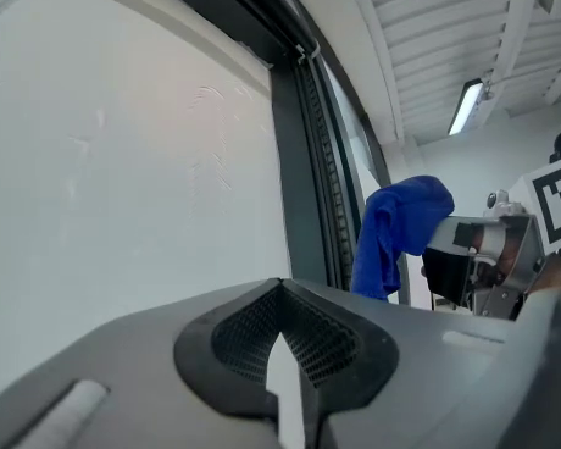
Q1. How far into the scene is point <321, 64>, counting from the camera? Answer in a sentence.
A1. Seen from the camera, point <321, 64> lies at a depth of 0.295 m.

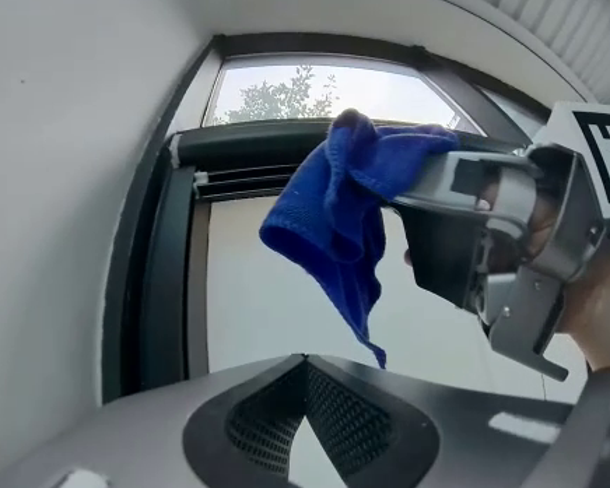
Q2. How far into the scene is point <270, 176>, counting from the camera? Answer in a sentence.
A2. Seen from the camera, point <270, 176> lies at a depth of 0.293 m.

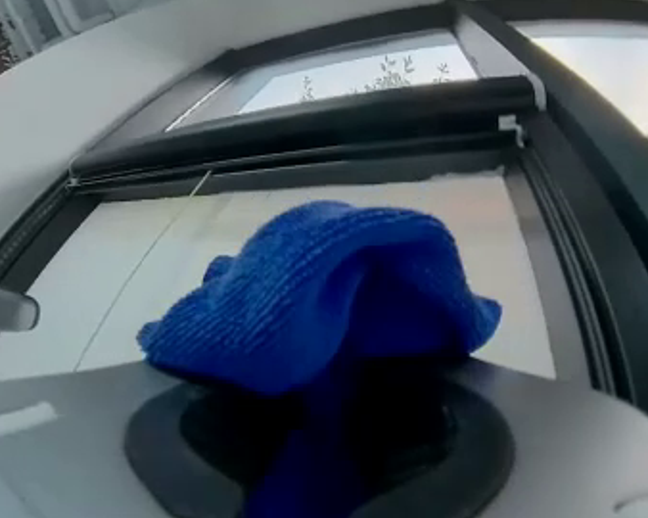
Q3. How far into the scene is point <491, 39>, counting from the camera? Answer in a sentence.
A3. Seen from the camera, point <491, 39> lies at a depth of 0.366 m.

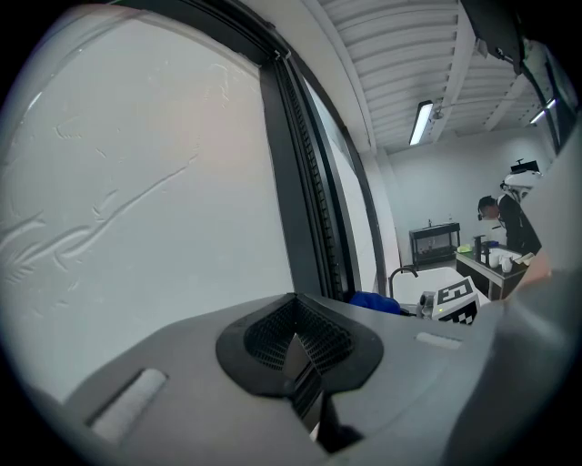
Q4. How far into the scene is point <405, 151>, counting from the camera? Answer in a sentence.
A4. Seen from the camera, point <405, 151> lies at a depth of 2.361 m.

